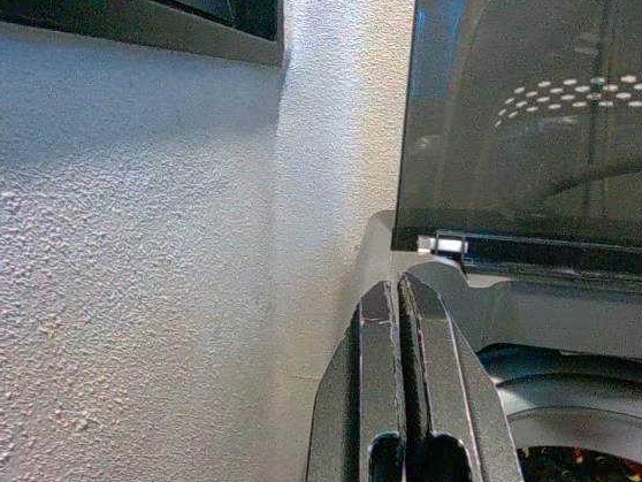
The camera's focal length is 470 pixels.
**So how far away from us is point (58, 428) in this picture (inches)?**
The camera is 8.9in from point (58, 428).

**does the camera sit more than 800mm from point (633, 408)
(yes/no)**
No.

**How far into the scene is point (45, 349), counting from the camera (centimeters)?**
The depth is 21.5cm.

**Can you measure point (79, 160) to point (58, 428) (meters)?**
Close to 0.129m.

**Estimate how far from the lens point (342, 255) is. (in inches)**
24.7in, roughly.

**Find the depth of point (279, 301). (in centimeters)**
Looks like 62.8cm.

